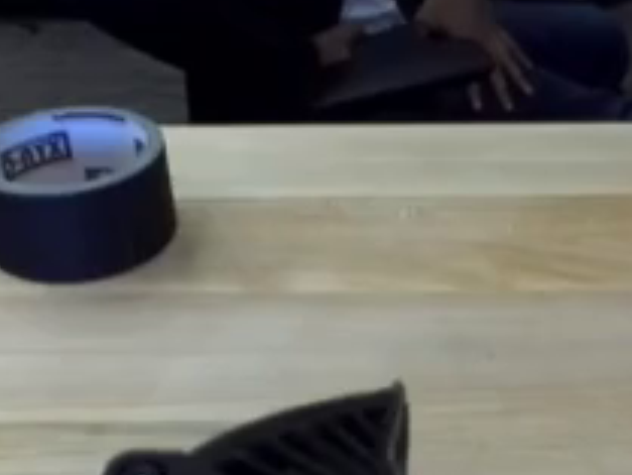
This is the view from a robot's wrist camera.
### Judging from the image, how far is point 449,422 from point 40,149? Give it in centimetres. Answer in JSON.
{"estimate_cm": 27.6}

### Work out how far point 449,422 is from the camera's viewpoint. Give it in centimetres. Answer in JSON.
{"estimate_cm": 43.9}

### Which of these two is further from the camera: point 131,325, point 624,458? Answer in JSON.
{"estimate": "point 131,325"}

